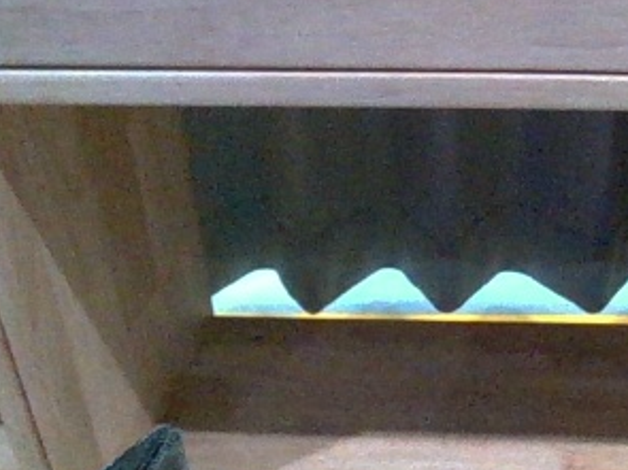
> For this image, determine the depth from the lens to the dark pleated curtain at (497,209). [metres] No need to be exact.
0.83 m
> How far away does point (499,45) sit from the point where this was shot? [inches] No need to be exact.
15 in
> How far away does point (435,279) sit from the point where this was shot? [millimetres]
848 mm
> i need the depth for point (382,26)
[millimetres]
392 mm
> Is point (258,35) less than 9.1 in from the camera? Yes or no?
no
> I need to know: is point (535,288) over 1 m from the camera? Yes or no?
no
